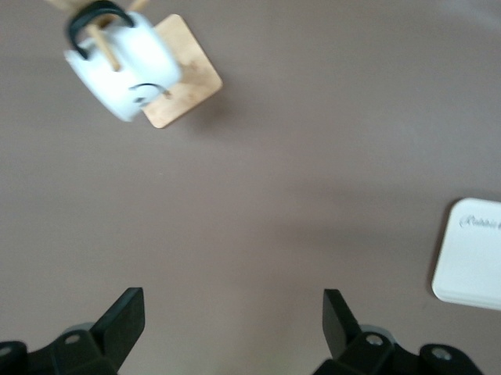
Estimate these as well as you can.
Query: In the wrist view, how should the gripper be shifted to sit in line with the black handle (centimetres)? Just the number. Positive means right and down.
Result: [-14.2, -21.8]
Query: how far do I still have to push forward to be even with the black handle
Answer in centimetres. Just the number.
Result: 13.6
